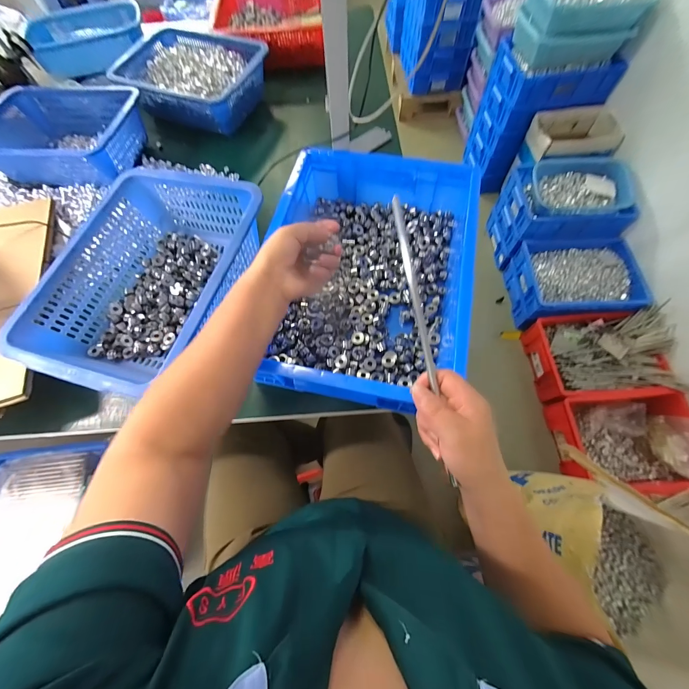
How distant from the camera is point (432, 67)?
5.782ft

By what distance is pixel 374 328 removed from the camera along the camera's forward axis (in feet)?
1.592

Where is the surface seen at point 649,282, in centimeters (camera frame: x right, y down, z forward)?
(126.7, -25.9, 125.8)

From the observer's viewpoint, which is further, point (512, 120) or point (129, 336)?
point (512, 120)

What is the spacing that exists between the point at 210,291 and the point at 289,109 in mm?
633

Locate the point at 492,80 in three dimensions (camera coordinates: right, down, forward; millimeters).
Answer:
(709, -1267, 1451)

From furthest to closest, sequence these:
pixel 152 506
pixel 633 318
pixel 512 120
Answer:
pixel 512 120, pixel 633 318, pixel 152 506

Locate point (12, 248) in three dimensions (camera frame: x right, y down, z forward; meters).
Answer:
(-0.593, -0.172, 0.540)

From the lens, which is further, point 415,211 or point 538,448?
point 538,448

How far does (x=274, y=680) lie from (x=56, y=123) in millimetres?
1114

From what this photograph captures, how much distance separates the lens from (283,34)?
75.2 cm

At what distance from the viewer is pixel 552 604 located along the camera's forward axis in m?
0.286

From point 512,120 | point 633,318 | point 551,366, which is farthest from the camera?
point 512,120

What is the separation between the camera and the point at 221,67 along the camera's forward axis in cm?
69.4

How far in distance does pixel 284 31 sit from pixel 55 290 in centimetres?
81.0

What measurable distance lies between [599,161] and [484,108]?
0.615 metres

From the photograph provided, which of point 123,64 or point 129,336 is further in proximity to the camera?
point 123,64

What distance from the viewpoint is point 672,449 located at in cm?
103.1

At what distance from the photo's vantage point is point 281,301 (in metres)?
0.352

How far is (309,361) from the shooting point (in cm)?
46.2

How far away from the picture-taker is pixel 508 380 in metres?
1.279

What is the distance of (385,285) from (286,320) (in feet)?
0.583

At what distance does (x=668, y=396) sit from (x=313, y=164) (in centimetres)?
136.8
